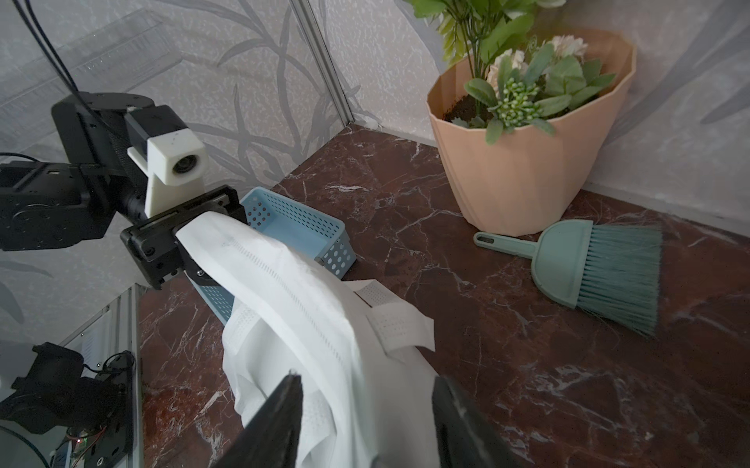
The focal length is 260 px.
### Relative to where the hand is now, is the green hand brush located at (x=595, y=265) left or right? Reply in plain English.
To line up with the green hand brush located at (x=595, y=265), the gripper must shift right.

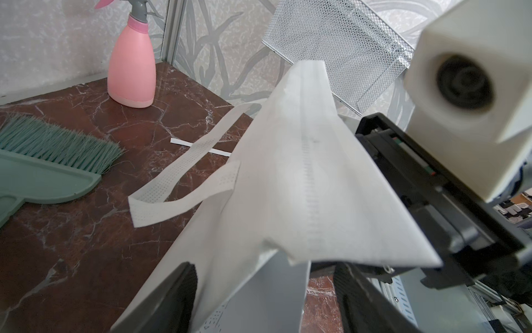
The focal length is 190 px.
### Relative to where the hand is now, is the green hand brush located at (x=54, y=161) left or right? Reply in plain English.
To line up with the green hand brush located at (x=54, y=161), the gripper must shift left.

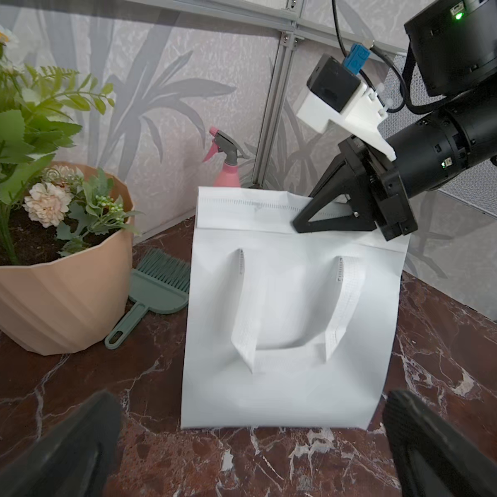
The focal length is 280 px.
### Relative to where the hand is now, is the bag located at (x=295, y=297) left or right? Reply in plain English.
To line up with the bag located at (x=295, y=297), the gripper must shift right.

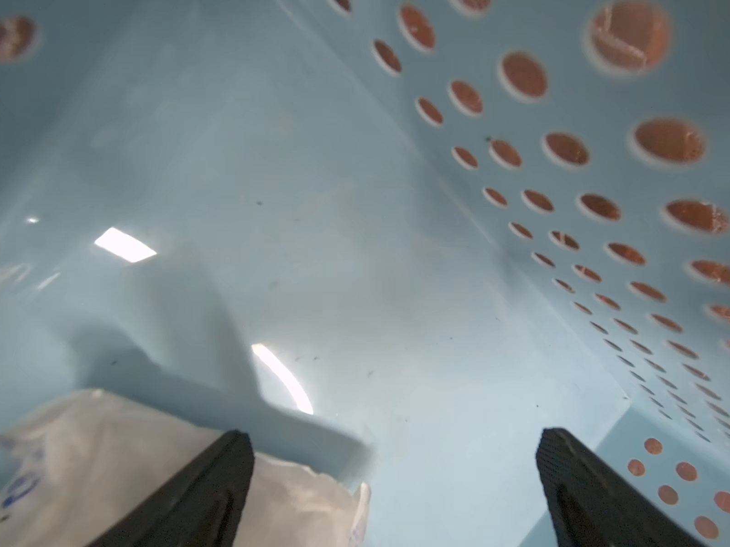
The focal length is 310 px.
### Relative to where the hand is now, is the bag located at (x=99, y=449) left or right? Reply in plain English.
To line up with the bag located at (x=99, y=449), the gripper must shift left.

